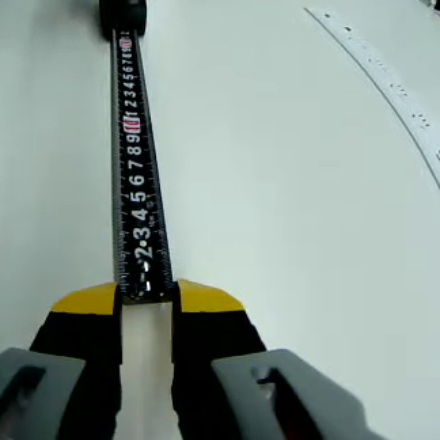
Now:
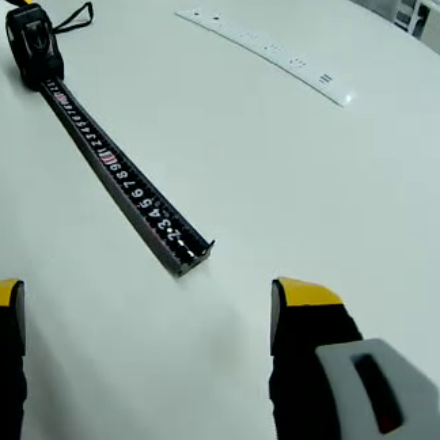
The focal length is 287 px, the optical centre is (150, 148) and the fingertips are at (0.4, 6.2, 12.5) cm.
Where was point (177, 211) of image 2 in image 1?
[164, 225]
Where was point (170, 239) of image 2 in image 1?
[135, 256]
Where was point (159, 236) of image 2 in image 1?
[124, 246]
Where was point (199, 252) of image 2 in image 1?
[157, 291]
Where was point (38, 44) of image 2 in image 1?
out of view
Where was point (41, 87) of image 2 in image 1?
[110, 30]
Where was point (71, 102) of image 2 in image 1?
[133, 51]
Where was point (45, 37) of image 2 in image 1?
out of view
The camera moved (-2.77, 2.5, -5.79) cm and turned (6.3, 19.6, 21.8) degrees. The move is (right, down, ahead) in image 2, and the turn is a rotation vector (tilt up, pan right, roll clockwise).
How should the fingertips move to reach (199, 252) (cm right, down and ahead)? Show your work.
Same point in image 1: (157, 291)
Lens distortion: too large to triangulate
Estimated depth: about 16.0 cm
Right of the camera: about 2.9 cm
Down from the camera: about 6.2 cm
Offset = (right, down, depth) - fingertips = (2.9, 6.2, 16.0) - (0.4, 6.2, 12.5) = (2.5, 0.0, 3.5) cm
Would the fingertips close on that exact spot? no
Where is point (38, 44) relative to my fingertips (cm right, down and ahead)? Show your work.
Same point in image 1: out of view, so can't triangulate
Estimated depth: about 26.7 cm
Right of the camera: about -11.6 cm
Down from the camera: about -10.7 cm
Offset = (right, down, depth) - fingertips = (-11.6, -10.7, 26.7) - (0.4, 6.2, 12.5) = (-12.0, -16.9, 14.2) cm
Would the fingertips close on that exact spot? no
